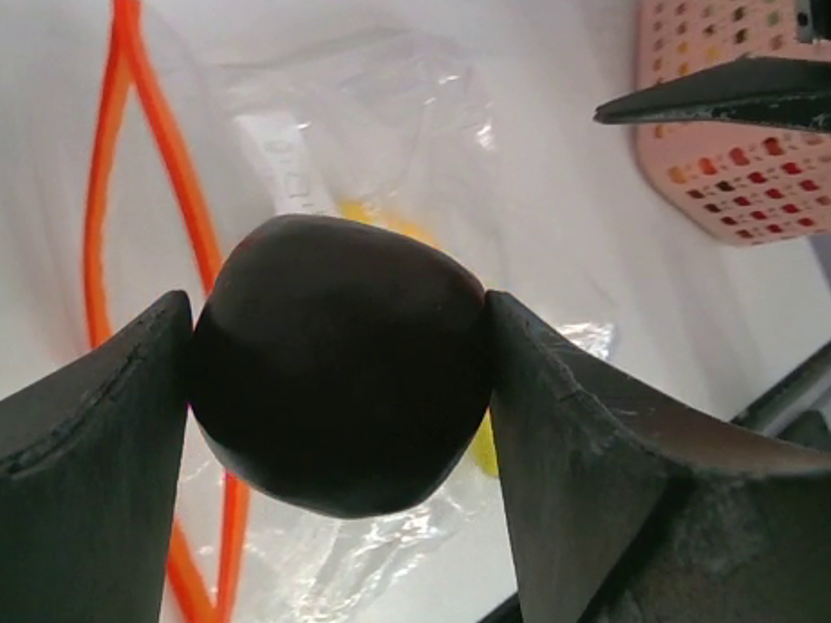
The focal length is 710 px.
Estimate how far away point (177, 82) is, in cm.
32.3
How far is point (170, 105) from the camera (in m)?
0.318
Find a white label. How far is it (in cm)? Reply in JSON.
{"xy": [270, 138], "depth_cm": 28.1}
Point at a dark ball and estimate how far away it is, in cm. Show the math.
Location: (338, 372)
Edges: (205, 309), (477, 425)
Size in pixels = √((477 − 205)² + (425 − 309)²) = 296 px
True size ≈ 5.5 cm
Distance = focal length × true size / size in pixels = 710 × 5.5 / 296 = 13.2 cm
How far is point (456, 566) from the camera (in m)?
0.330
